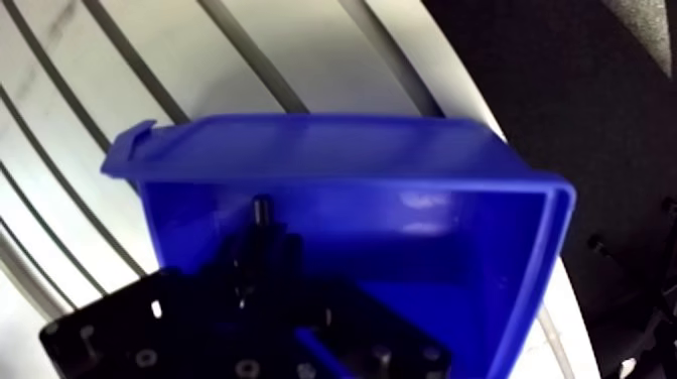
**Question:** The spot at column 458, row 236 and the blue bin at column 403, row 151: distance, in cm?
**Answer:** 8.3 cm.

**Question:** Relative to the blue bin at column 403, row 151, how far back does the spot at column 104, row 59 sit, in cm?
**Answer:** 4.5 cm.

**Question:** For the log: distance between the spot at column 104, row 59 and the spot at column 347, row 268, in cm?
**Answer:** 17.4 cm.

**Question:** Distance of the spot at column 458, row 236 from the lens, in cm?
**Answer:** 18.7 cm.

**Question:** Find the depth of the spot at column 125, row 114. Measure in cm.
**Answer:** 18.1 cm.

